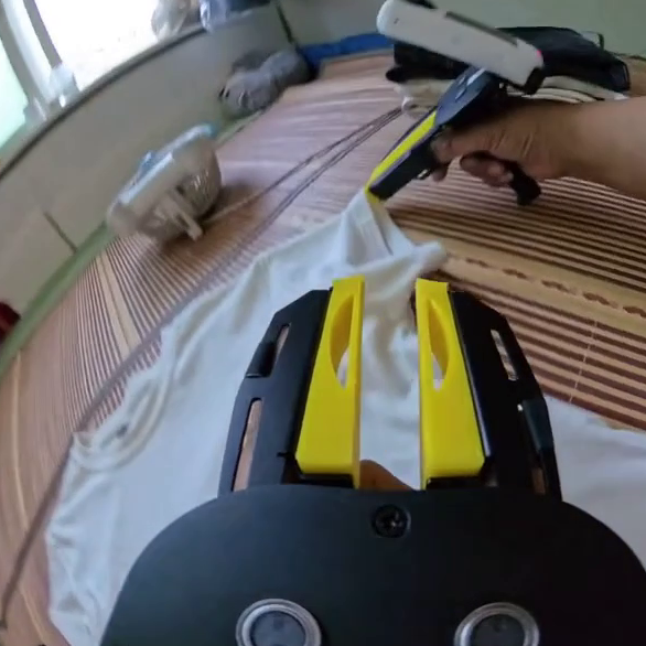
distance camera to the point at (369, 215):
40.4 centimeters
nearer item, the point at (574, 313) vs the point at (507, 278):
the point at (574, 313)
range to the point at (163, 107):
121.4 centimeters
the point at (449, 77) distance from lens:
44.6 centimeters
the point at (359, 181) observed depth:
51.6 centimeters
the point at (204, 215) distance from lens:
75.9 centimeters
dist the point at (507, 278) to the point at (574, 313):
8.4 centimeters
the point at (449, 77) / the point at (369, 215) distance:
36.8 centimeters
